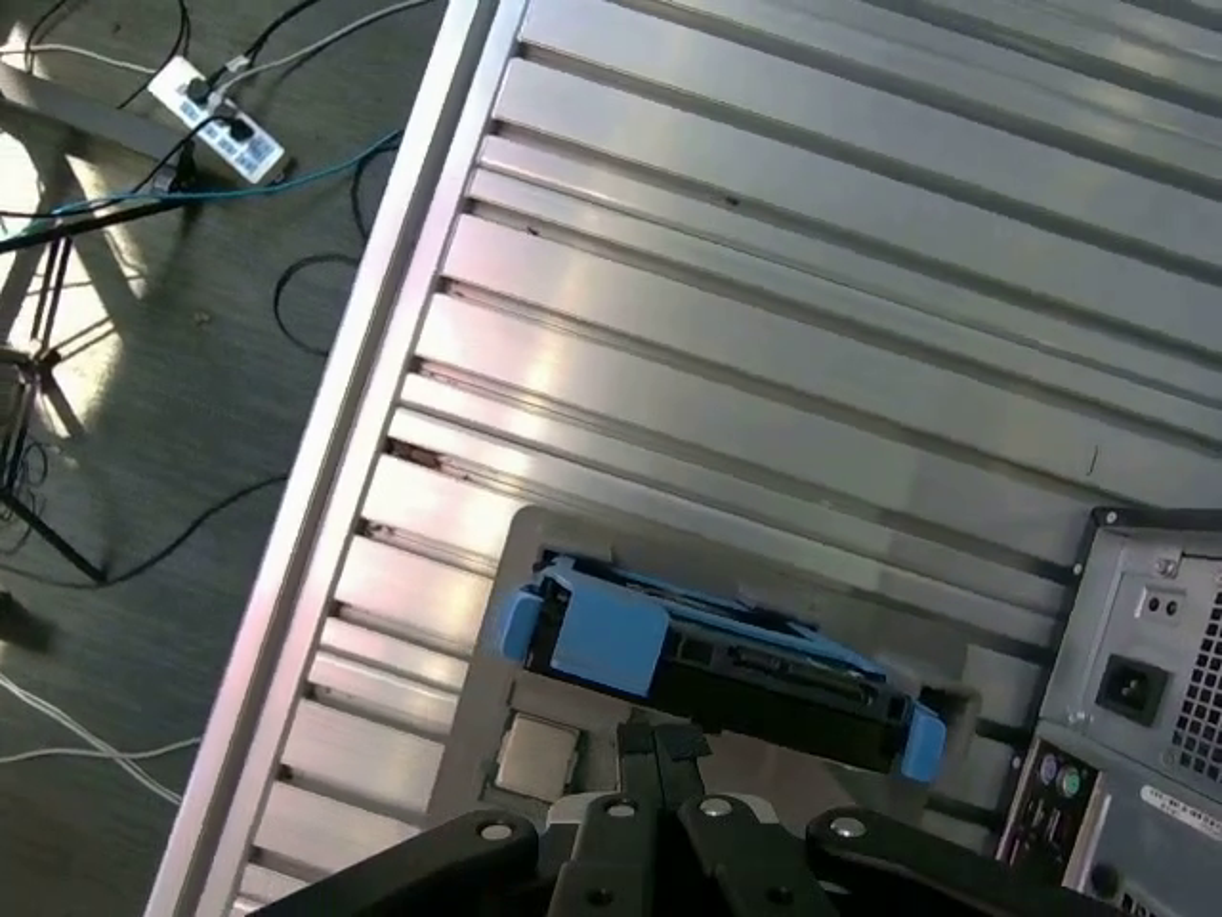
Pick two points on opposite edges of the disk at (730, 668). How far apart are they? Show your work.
Actual size ≈ 11.4 cm
Edge pixels: (512, 602), (946, 734)
Apparent size = √((946 - 512)² + (734 - 602)²) = 454 px
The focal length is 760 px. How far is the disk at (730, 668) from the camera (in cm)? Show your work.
Depth = focal length × actual size / apparent size = 760 × 11.4 / 454 = 19.1 cm
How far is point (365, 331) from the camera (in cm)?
35.6
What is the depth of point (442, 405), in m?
0.36
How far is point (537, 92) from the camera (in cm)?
36.3
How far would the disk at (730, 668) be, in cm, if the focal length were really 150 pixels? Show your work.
Depth = focal length × actual size / apparent size = 150 × 11.4 / 454 = 3.8 cm
